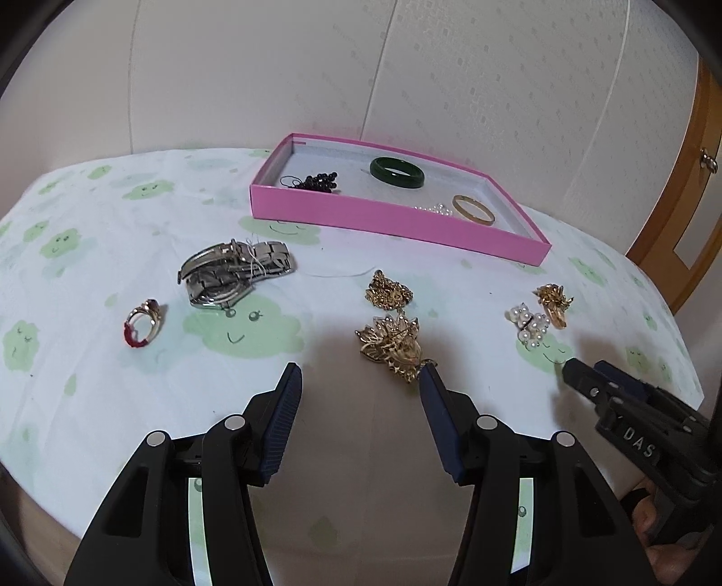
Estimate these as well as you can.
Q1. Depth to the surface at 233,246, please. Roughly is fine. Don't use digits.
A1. Fifteen centimetres

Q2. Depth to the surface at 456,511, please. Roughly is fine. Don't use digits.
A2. Nine centimetres

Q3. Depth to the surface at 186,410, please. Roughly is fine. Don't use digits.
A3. Ten centimetres

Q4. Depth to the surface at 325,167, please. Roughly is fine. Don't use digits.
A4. Thirty-one centimetres

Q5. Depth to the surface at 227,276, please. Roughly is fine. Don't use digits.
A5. Fifteen centimetres

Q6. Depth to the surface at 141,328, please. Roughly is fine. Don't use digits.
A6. Twelve centimetres

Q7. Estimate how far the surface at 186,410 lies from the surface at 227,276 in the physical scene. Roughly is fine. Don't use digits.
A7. Eight centimetres

